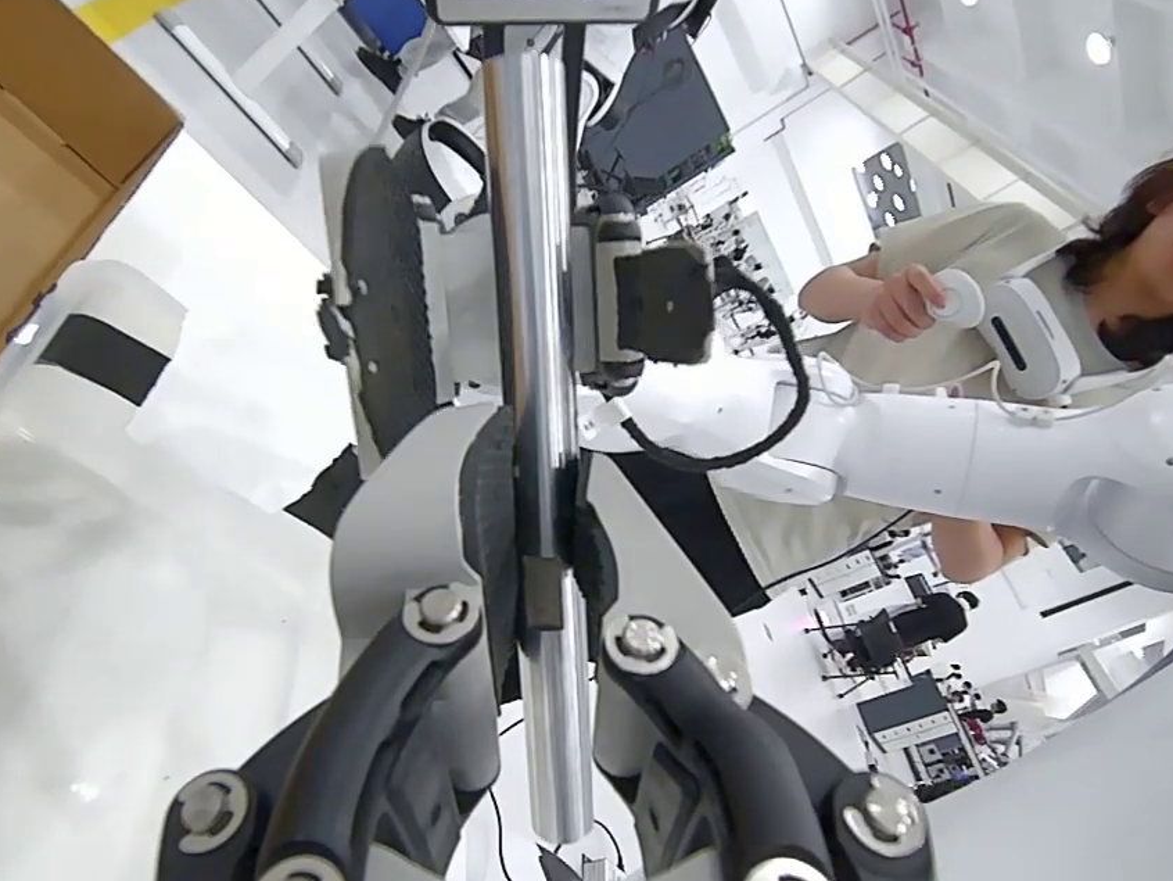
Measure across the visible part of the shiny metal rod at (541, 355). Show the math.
Real size ≈ 15.2 cm
Opposite edges: (521, 52), (573, 839)
Apparent size = sqrt((573 - 521)^2 + (839 - 52)^2) = 789 px
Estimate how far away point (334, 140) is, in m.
2.289
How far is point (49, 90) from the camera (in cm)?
35.9
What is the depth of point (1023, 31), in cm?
438.6
